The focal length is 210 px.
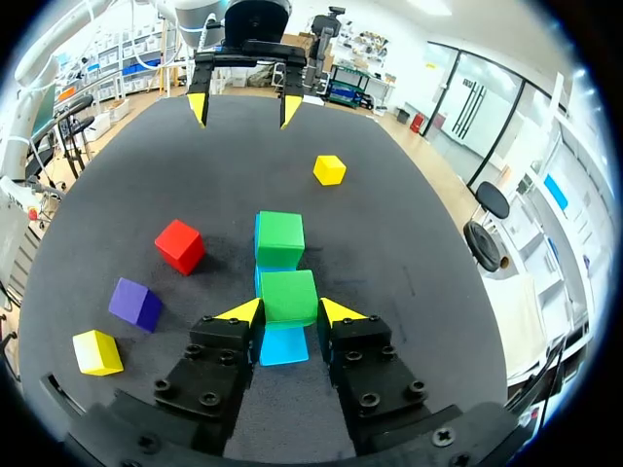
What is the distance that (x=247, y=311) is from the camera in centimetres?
8.6

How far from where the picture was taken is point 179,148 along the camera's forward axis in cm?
27.2

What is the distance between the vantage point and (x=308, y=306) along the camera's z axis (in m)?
0.100

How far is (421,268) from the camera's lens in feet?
0.717

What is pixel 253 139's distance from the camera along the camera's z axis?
321 millimetres

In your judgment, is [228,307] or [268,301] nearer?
[268,301]

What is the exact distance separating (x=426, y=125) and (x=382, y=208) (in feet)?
15.476

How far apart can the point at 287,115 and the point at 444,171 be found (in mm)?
3489

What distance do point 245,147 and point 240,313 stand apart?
10.93 inches

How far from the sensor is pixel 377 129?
19.63 inches

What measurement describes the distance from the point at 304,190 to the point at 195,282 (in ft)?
0.559

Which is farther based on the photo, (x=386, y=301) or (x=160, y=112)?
(x=160, y=112)

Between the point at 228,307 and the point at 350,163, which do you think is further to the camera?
the point at 350,163

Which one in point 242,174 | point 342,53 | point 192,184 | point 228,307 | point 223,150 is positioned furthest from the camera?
point 342,53

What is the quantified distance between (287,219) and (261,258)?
33mm

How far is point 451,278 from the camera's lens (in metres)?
0.217

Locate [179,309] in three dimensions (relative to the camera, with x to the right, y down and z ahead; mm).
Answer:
(-96, 68, 137)

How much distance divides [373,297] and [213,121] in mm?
402

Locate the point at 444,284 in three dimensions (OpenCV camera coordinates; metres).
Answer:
(0.189, 0.076, 0.208)

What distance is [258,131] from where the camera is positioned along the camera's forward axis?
342 millimetres

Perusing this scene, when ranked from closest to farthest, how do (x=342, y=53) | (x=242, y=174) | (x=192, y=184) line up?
(x=192, y=184) → (x=242, y=174) → (x=342, y=53)

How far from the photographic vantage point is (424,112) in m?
3.492

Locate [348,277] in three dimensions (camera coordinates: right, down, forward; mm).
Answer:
(49, 50, 192)
